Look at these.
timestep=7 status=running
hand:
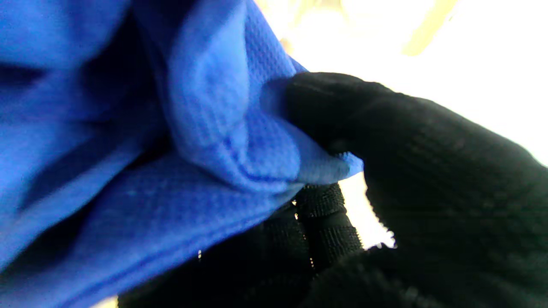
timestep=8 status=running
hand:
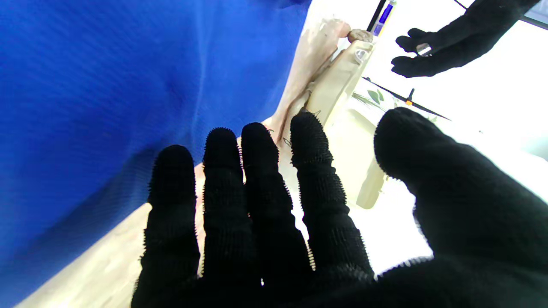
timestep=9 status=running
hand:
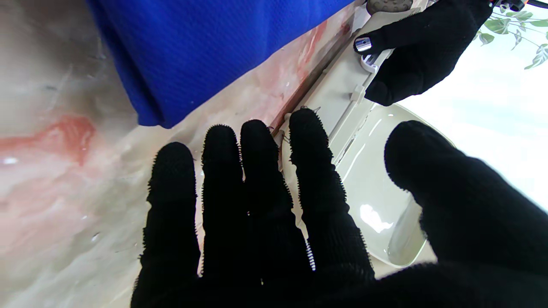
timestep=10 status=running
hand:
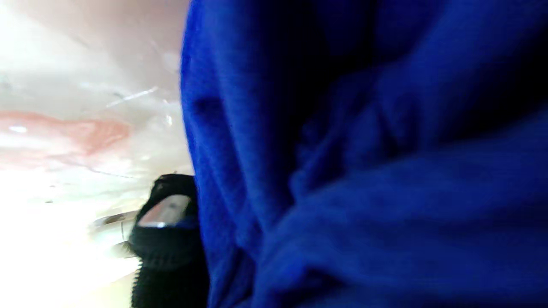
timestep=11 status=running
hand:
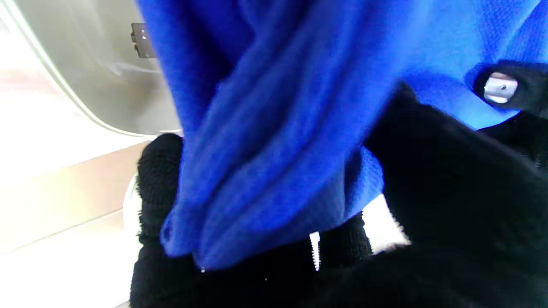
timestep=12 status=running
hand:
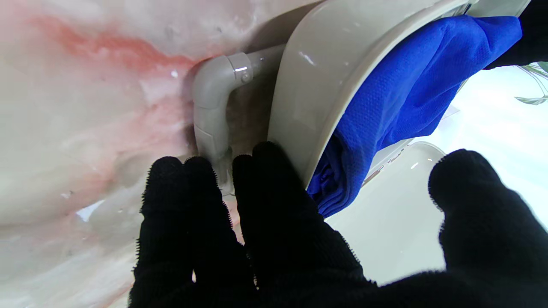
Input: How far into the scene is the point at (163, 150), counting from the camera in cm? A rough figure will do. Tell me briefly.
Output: Around 14 centimeters.
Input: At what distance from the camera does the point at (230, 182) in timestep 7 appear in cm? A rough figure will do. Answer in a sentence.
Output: The depth is 7 centimeters.
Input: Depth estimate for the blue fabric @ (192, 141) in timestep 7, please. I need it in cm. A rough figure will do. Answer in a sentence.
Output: That's 7 centimeters.
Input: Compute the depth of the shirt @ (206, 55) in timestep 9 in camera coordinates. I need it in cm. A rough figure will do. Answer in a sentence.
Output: I'd estimate 8 centimeters.
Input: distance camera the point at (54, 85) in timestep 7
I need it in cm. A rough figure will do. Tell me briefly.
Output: Around 7 centimeters.
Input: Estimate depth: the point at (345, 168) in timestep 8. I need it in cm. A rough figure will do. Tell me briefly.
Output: 68 centimeters, roughly.
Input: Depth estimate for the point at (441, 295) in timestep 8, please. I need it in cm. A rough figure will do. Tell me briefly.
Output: Looks like 4 centimeters.
